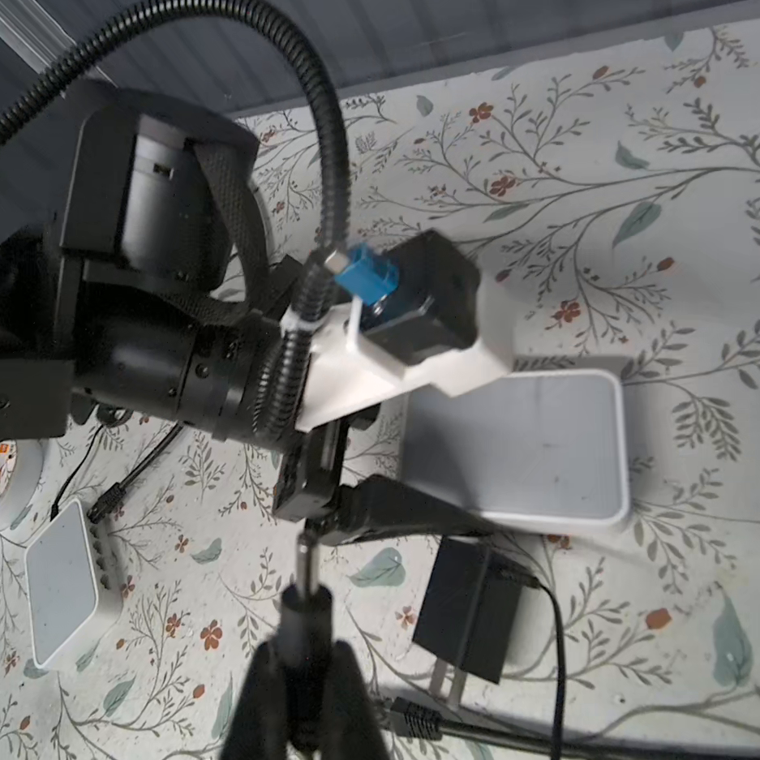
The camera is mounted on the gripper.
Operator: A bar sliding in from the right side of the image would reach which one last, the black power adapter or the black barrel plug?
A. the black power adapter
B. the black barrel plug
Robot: B
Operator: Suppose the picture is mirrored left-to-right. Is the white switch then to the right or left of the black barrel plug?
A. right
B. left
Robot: B
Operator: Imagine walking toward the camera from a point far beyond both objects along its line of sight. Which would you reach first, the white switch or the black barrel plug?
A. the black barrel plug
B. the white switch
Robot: B
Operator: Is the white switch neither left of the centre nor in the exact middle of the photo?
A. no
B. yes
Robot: B
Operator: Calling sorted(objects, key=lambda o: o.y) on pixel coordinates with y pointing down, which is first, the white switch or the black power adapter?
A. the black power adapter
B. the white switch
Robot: B
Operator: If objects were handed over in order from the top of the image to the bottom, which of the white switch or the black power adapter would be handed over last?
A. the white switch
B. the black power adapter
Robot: B
